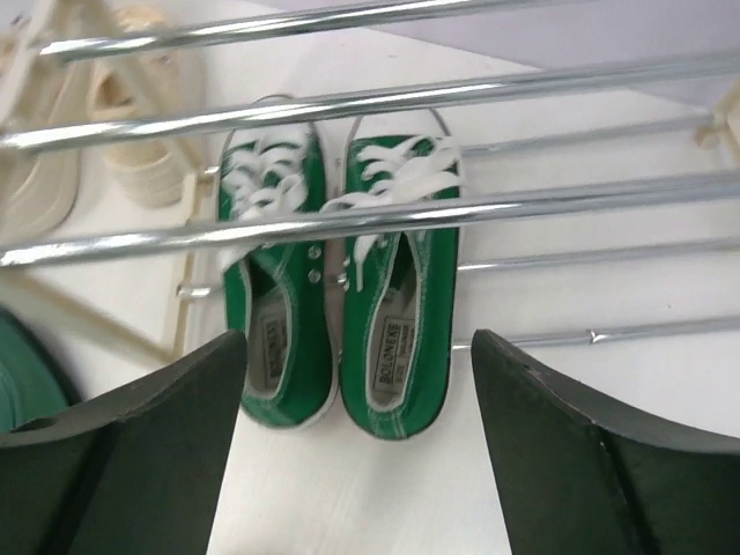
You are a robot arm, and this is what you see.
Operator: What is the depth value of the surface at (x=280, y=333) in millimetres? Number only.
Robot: 251
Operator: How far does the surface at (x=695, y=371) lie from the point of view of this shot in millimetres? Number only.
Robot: 304
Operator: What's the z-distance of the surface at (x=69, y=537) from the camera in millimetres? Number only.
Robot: 64
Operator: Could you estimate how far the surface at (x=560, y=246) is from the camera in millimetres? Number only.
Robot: 355
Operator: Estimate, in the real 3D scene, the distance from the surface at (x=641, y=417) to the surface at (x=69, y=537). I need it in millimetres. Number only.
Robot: 96
